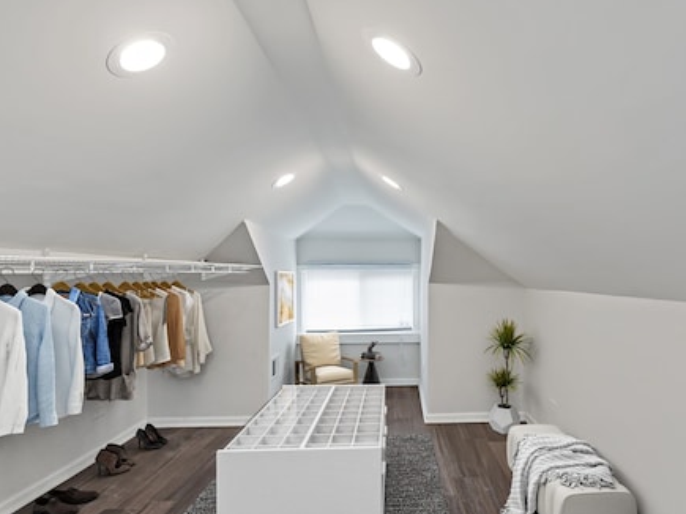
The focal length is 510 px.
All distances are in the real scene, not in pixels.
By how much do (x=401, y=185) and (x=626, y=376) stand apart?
7.54 feet

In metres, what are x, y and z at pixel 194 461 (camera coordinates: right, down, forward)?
(-1.26, 1.77, 4.55)

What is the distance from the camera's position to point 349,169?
16.6ft

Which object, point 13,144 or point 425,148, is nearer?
point 13,144

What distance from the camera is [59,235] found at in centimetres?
327

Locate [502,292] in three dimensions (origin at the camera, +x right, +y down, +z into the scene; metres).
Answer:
(1.71, 0.38, 5.30)

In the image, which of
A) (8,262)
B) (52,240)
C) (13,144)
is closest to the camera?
(13,144)

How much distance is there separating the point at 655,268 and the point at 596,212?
1.46ft

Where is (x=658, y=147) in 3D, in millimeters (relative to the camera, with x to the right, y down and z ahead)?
(869, -302, 1328)

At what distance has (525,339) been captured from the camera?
5112 millimetres

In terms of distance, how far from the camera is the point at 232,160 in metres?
3.63

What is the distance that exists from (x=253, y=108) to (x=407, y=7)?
1630 millimetres

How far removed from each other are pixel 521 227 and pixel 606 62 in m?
1.98

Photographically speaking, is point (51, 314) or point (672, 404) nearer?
point (672, 404)

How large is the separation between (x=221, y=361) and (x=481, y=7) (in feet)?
16.0

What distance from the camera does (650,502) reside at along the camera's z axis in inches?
104

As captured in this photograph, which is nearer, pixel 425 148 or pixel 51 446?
pixel 425 148

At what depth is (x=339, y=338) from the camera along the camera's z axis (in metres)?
7.45

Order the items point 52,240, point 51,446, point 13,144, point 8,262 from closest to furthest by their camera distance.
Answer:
point 13,144 < point 8,262 < point 52,240 < point 51,446

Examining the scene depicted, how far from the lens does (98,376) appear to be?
12.2ft

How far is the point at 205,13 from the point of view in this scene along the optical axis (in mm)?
2114

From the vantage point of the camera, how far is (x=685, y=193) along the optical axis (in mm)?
1431

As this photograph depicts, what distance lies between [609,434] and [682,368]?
0.99 m
